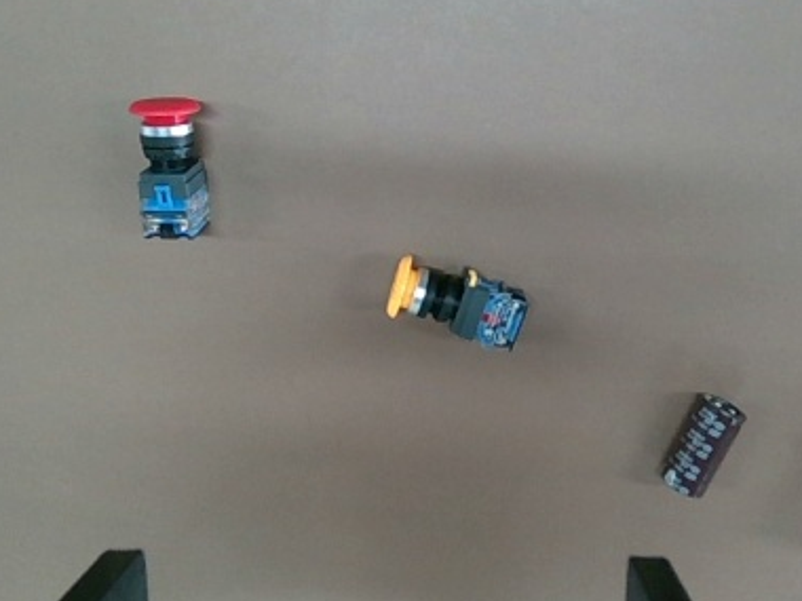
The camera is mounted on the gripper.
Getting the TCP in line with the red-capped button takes 5.7 inches left and 4.6 inches up.
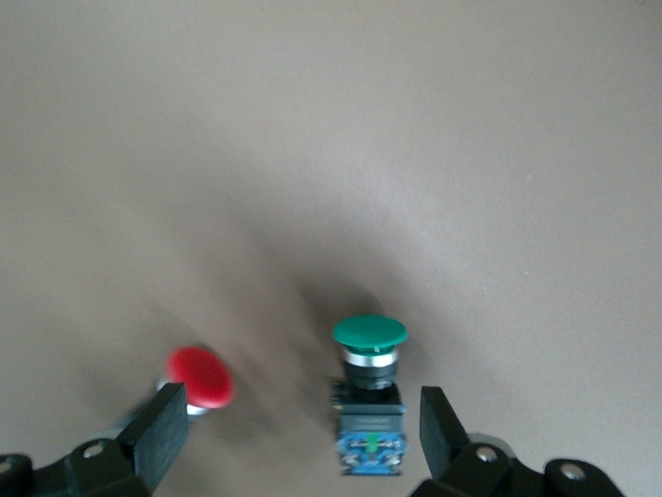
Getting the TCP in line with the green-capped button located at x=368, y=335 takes 1.1 inches right and 0.5 inches up.
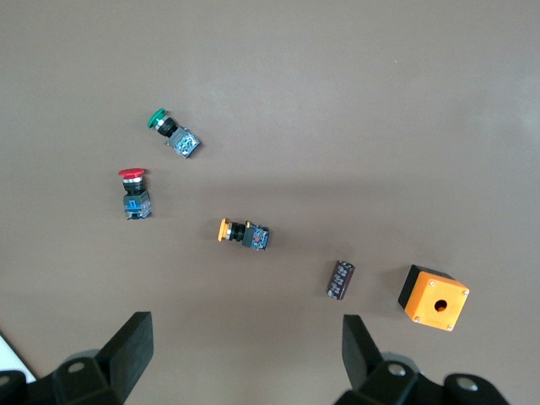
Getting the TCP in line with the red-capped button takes 8.2 inches left and 2.6 inches up.
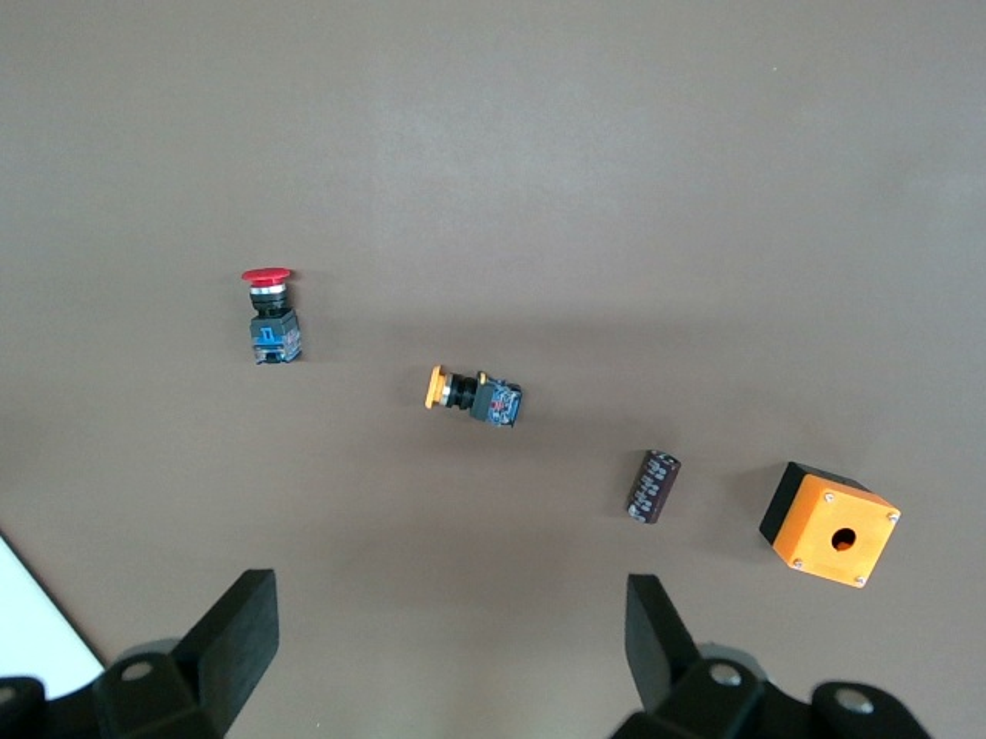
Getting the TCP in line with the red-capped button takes 6.7 inches left and 3.9 inches up.
